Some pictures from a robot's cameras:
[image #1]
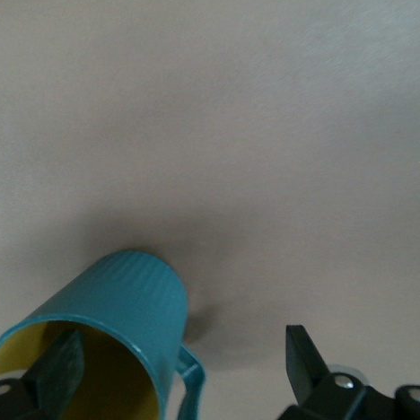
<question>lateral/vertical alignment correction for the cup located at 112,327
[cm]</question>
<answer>Just 3 centimetres to the left and 1 centimetre up.</answer>
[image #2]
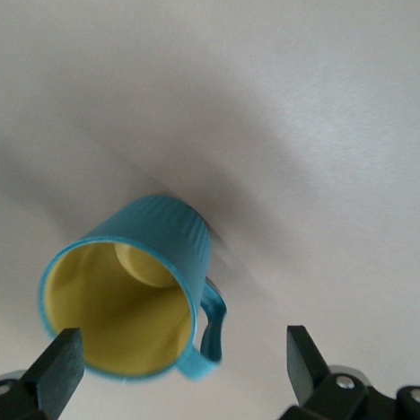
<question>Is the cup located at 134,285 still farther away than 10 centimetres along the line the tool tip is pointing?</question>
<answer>No</answer>
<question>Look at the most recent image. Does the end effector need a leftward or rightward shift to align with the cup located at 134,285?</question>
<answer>I'd say left.</answer>
